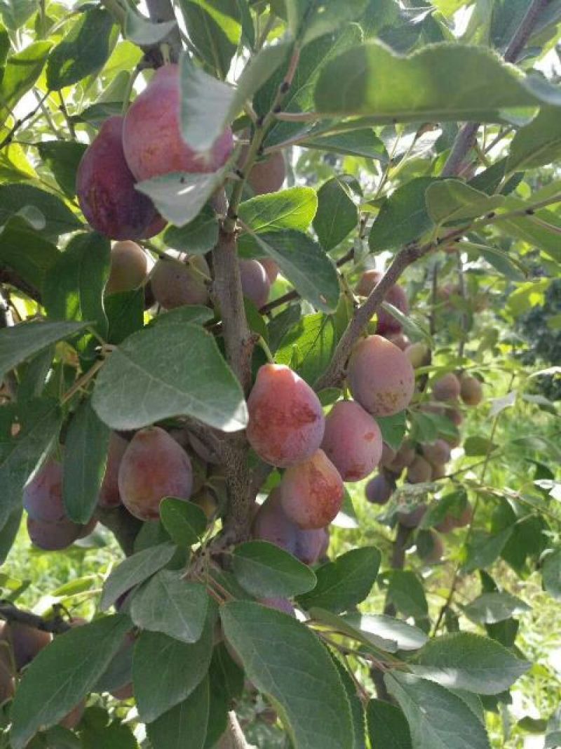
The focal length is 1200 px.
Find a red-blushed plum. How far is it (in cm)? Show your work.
Location: (113, 189)
Edge pixels: (96, 137), (130, 237)
Size in the image = √((130 − 96)² + (237 − 137)²) = 106 px
Actual size ≈ 5.1 cm
Distance = focal length × actual size ÷ size in the image = 1200 × 5.1 ÷ 106 = 57.7 cm
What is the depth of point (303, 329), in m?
0.706
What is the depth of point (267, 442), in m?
0.611
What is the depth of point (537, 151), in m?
0.593
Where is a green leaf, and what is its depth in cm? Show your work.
Location: (168, 380)
Edge pixels: (98, 378), (238, 383)
Size in the image = √((238 − 98)² + (383 − 378)²) = 140 px
Actual size ≈ 5.8 cm
Distance = focal length × actual size ÷ size in the image = 1200 × 5.8 ÷ 140 = 49.7 cm
